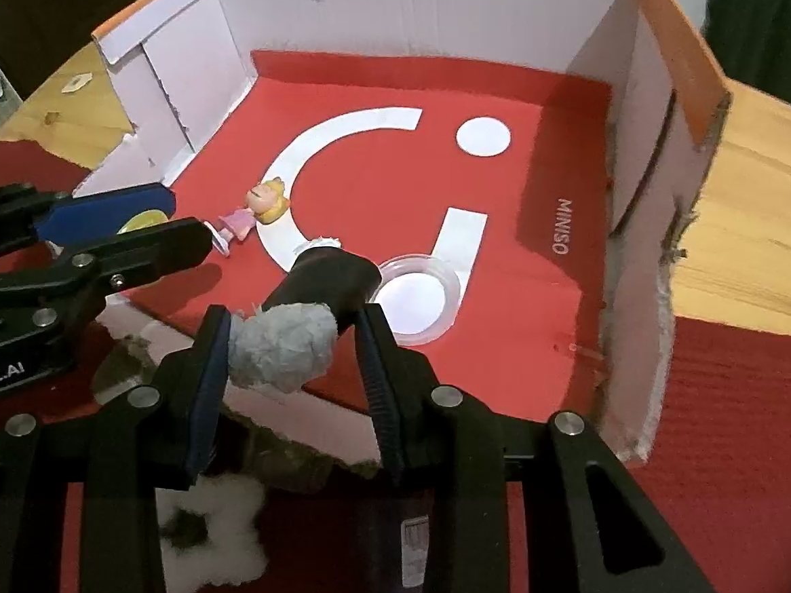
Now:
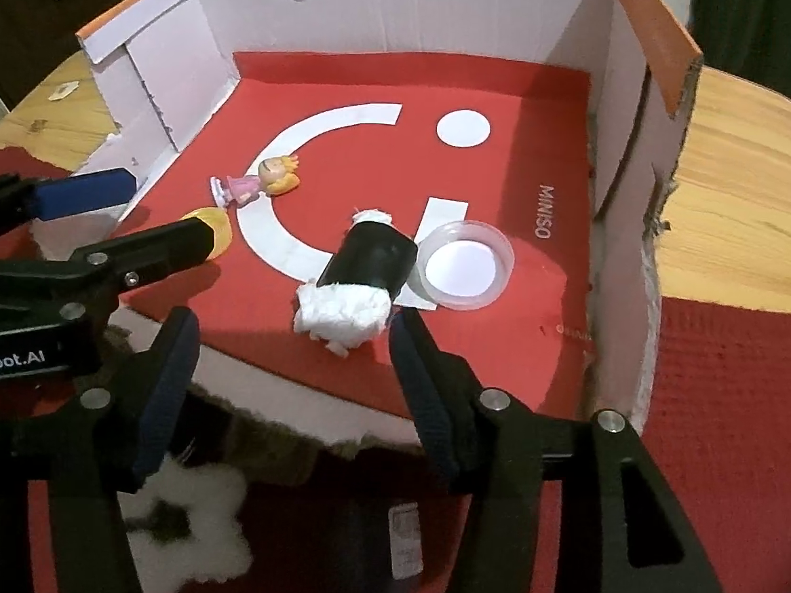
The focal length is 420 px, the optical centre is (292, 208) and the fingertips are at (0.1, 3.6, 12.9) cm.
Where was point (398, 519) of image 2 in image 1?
[409, 531]
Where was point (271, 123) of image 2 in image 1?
[290, 125]
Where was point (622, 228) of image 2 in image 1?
[639, 250]
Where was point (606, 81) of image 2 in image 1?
[627, 94]
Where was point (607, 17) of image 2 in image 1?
[631, 31]
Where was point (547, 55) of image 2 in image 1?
[569, 64]
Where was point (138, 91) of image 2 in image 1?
[154, 91]
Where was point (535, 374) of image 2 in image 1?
[547, 391]
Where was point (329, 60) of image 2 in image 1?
[349, 62]
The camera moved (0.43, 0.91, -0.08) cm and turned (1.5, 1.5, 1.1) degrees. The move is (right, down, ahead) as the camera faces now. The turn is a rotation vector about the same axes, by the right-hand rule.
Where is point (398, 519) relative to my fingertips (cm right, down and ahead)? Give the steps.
Same point in image 1: (409, 531)
Lens distortion: too large to triangulate
Estimated depth: about 9.8 cm
Right of the camera: about 3.2 cm
Down from the camera: about 9.3 cm
From the fingertips = (right, down, depth) - fingertips = (3.2, 9.3, 9.8) - (0.1, 3.6, 12.9) = (3.1, 5.7, -3.1) cm
Would the fingertips close on that exact spot? no
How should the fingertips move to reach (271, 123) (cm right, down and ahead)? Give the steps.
Same point in image 1: (290, 125)
Lens distortion: small
Without the rotation = (290, 125) rotated by (-1.5, -1.5, -1.1) degrees = (278, 136)
Shift in y = 136 - 123 = 13 px
Pixels from centre = 136 - 208 = -72 px
Depth = (focal length * move down - pixels from centre * move ahead) / shift = (420 * 0.91 - (-72) * (-0.08)) / 13 = (382.2 - 5.76) / 13 = 376.44 / 13 = 29.0 cm
Right of the camera = (x - centre x) * depth / focal length = (271 - 292) * 29.0 / 420 = -1.4 cm
Down from the camera = (y - centre y) * depth / focal length = (123 - 208) * 29.0 / 420 = -5.9 cm
From the fingertips = (right, down, depth) - fingertips = (-1.4, -5.9, 29.0) - (0.1, 3.6, 12.9) = (-1.5, -9.5, 16.1) cm
Would the fingertips close on that exact spot? no
